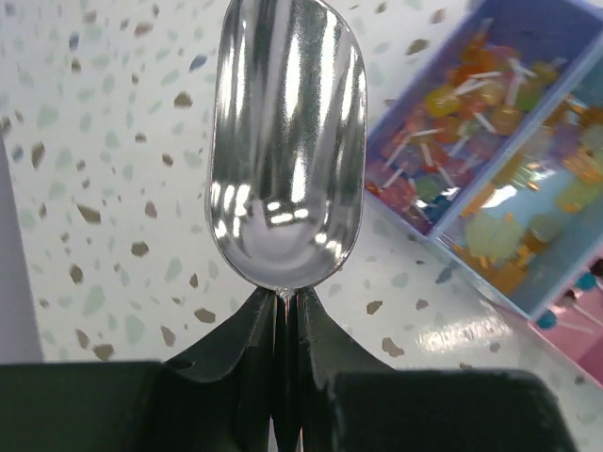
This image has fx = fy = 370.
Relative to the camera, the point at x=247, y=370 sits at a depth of 7.1 cm.
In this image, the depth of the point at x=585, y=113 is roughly 27.1 cm.
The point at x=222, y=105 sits 12.1 cm from the camera.
